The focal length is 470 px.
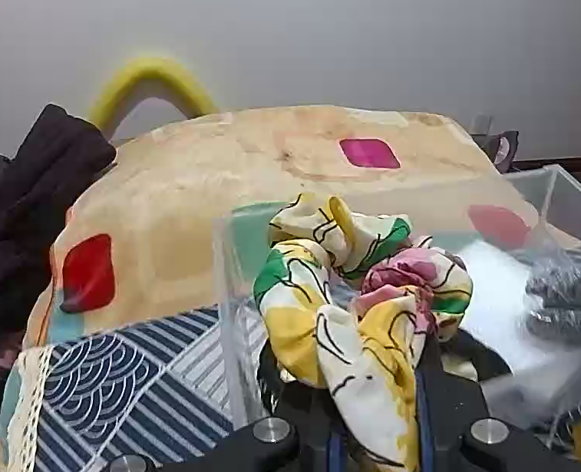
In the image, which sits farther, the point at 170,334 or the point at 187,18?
the point at 187,18

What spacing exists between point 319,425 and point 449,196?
0.258 m

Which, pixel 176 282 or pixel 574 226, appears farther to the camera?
pixel 176 282

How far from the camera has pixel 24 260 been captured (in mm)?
599

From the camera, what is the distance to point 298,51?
1.442 metres

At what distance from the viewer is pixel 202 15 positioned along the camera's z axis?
1.311 metres

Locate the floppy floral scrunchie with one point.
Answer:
(361, 302)

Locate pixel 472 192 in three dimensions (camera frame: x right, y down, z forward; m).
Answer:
(0.127, -0.031, 0.312)

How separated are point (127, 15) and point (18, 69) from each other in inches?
15.37

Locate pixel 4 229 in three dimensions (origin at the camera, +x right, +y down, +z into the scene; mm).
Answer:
(-438, -6, 622)

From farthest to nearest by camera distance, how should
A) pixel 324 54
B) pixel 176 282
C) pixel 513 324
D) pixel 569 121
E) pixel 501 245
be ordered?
pixel 569 121 → pixel 324 54 → pixel 176 282 → pixel 501 245 → pixel 513 324

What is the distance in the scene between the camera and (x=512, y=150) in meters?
1.554

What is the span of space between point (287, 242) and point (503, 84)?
1.868m

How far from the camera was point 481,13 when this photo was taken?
148.5 centimetres

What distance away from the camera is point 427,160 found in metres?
0.759

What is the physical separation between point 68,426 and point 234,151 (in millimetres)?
489

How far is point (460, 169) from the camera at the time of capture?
74.6 centimetres

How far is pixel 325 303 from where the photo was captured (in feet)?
0.339
